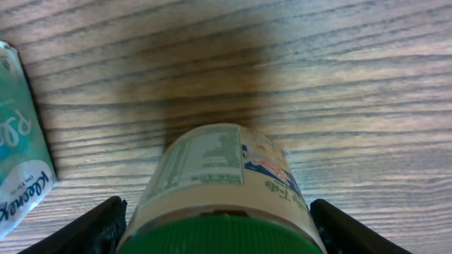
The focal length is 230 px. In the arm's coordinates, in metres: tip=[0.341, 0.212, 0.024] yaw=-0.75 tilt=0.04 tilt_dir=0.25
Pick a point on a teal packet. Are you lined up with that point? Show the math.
Teal packet: pixel (27, 172)
Spot straight below the gripper: (222, 170)
Error right in the picture ~ -0.086 m
Error up in the picture ~ 0.012 m
Picture right, in the arm's axes = (cos(yaw), sin(yaw)) = (cos(-0.75), sin(-0.75)) = (0.732, -0.682)
Picture up, in the arm's axes = (-sin(yaw), cos(yaw)) = (0.682, 0.732)
Move = error right * picture right + error up * picture up = -0.086 * (0.732, -0.682) + 0.012 * (0.682, 0.732) = (-0.055, 0.067) m
New position = tip + move = (0.341, 0.212) + (-0.055, 0.067) = (0.286, 0.279) m
Distance to move = sqrt((-0.055)**2 + 0.067**2) = 0.087 m
Lined up (within 0.02 m)? 0.087 >= 0.02, so no
